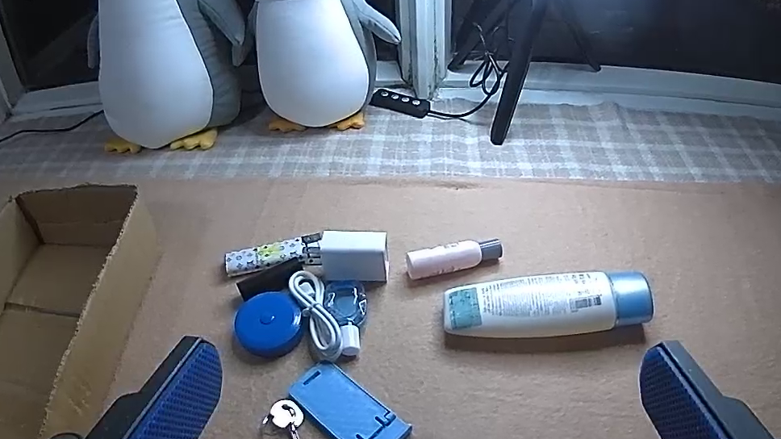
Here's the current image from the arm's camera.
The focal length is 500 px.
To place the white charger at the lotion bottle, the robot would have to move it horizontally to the right in the image.
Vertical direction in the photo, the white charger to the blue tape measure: down.
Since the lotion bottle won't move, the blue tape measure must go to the right in the image to meet it.
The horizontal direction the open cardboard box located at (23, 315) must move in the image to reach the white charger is right.
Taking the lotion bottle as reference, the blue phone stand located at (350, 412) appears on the left side in the photo.
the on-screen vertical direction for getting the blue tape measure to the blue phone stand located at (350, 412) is down
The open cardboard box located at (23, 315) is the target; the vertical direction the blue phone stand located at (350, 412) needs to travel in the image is up.
